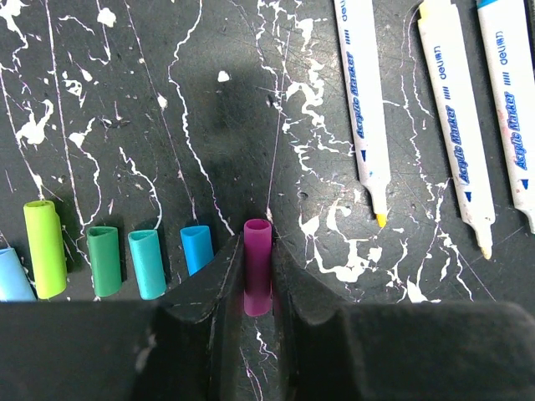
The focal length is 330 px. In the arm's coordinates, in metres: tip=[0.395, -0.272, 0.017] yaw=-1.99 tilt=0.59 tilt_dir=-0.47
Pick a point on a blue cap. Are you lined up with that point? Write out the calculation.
Blue cap: at (196, 238)
Spot straight below the gripper: (257, 244)
Gap right in the image ≈ -0.026 m
Gap up in the image ≈ 0.007 m
Image right, in the arm's axes = (cos(yaw), sin(yaw)) = (cos(-1.99), sin(-1.99)) = (-0.407, -0.913)
Image up, in the arm's axes = (-sin(yaw), cos(yaw)) = (0.913, -0.407)
Move = gap right × image right + gap up × image up = -0.026 × (-0.407, -0.913) + 0.007 × (0.913, -0.407) = (0.017, 0.021) m
Target = tip + move = (0.395, -0.272) + (0.017, 0.021) = (0.412, -0.251) m
Distance to move = √(0.017² + 0.021²) = 0.027 m
Lined up (within 0.02 m)? 0.027 ≥ 0.02, so no
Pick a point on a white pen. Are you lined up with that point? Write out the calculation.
White pen: at (439, 24)
Spot straight below the gripper: (257, 244)
Gap right in the image ≈ 0.067 m
Gap up in the image ≈ 0.089 m
Image right, in the arm's axes = (cos(yaw), sin(yaw)) = (cos(-1.99), sin(-1.99)) = (-0.407, -0.913)
Image up, in the arm's axes = (-sin(yaw), cos(yaw)) = (0.913, -0.407)
Move = gap right × image right + gap up × image up = 0.067 × (-0.407, -0.913) + 0.089 × (0.913, -0.407) = (0.054, -0.097) m
Target = tip + move = (0.395, -0.272) + (0.054, -0.097) = (0.449, -0.369) m
Distance to move = √(0.054² + (-0.097)²) = 0.111 m
Lined up (within 0.02 m)? 0.111 ≥ 0.02, so no
